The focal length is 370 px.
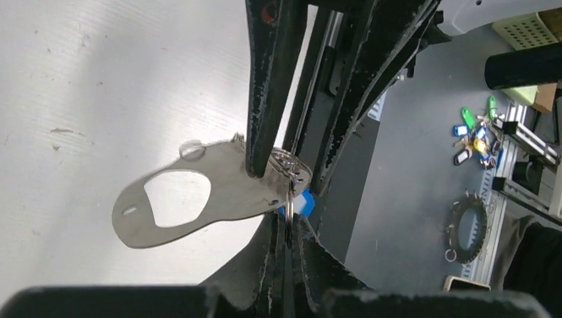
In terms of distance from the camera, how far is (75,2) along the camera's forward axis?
34.5 cm

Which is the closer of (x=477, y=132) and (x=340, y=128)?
(x=340, y=128)

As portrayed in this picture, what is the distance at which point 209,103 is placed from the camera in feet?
1.365

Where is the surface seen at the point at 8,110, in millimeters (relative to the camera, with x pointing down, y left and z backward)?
(-41, 232, -319)

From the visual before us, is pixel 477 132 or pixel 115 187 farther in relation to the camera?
pixel 477 132

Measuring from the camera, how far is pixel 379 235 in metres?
0.579

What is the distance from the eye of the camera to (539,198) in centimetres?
86.8

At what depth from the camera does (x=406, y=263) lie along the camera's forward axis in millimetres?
617

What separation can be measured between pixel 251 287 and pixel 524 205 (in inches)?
37.51

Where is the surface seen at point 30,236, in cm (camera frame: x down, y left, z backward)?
(6.9, 22.3, -32.8)

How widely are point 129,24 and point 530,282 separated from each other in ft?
3.666

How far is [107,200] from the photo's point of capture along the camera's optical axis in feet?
1.188

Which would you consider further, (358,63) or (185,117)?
(185,117)

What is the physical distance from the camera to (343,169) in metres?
0.529

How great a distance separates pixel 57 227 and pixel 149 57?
0.185 m

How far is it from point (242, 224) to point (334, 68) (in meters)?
0.246

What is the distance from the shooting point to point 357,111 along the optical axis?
11.9cm

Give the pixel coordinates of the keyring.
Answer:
(226, 189)
